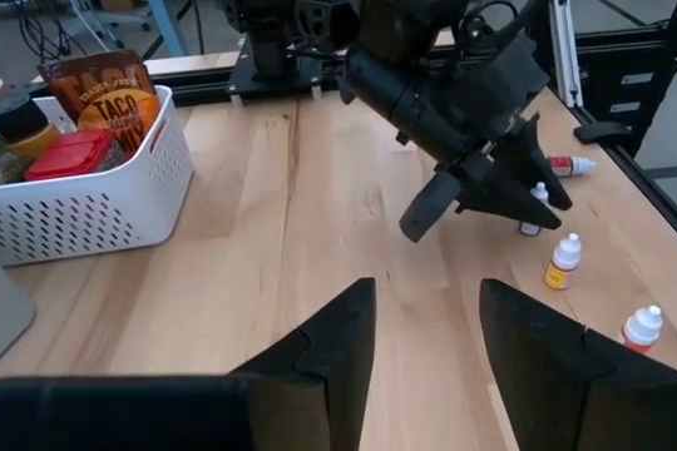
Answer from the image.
If I want the fingers aimed exactly at the white cap at (x=645, y=323), how do I shift them without going forward?
Answer:
5.5 inches right and 3.1 inches down, roughly.
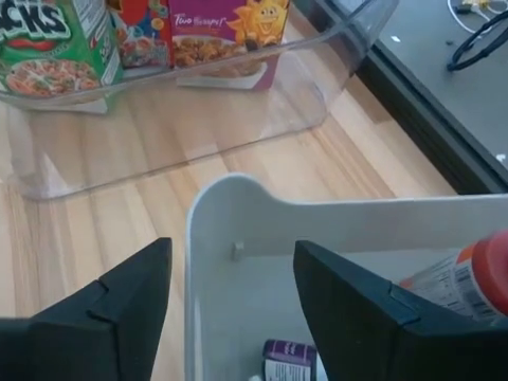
If I want the fingers aimed exactly at the red-capped bottle at (x=489, y=284), how do I shift them without going forward?
Answer:
3.3 inches right and 0.5 inches down, roughly.
